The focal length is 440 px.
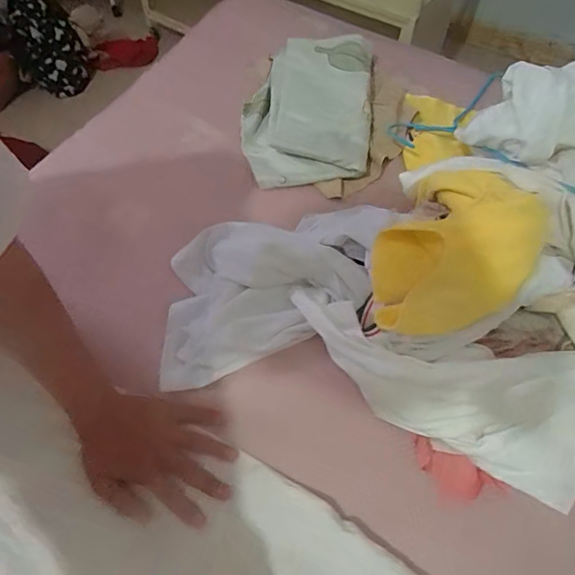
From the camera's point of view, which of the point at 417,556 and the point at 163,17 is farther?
the point at 163,17

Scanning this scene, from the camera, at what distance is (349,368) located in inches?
19.04

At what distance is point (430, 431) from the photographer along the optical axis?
451mm

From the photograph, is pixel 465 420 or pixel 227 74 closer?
pixel 465 420

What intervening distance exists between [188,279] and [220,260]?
0.168ft

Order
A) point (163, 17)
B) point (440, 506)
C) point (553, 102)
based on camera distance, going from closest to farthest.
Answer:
point (440, 506) → point (553, 102) → point (163, 17)

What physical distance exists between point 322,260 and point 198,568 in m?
0.33

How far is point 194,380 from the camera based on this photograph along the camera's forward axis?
0.52 meters

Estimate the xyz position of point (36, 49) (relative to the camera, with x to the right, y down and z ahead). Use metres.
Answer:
(-0.925, -0.879, 1.600)

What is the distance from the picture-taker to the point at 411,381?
448mm

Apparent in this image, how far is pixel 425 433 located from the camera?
456 mm

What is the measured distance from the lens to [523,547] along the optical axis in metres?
0.45

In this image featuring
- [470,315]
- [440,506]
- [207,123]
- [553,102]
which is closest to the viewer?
[470,315]

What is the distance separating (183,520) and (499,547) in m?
0.32

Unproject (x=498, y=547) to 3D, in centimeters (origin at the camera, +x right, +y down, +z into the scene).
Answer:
(21.0, 25.9, 45.1)

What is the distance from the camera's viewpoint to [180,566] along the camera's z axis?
442 millimetres

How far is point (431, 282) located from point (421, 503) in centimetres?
22.4

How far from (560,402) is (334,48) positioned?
606 mm

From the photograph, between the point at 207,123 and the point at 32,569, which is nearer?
the point at 32,569

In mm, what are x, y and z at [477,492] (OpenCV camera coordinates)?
(198, 213, 468)

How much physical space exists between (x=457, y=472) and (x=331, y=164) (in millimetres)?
417

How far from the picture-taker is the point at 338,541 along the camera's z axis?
0.43 m

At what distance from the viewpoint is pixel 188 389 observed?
1.718 ft
